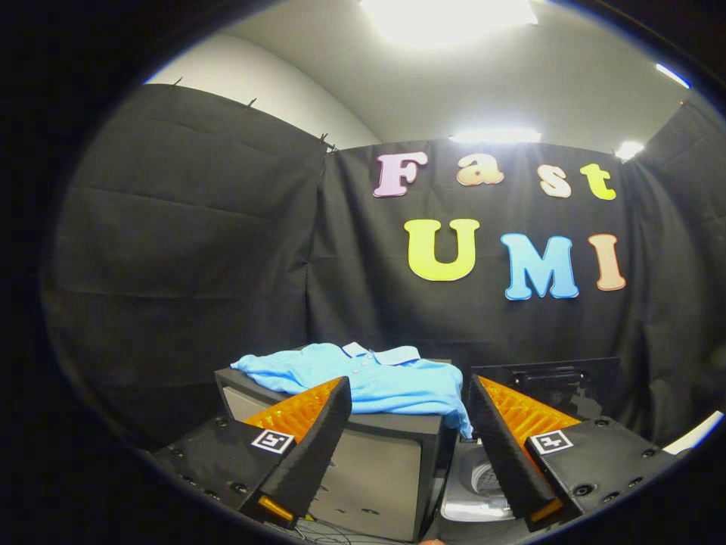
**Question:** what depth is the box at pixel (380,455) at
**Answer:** 24 cm

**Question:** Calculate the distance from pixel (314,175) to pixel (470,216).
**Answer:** 83 cm

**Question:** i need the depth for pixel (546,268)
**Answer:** 81 cm

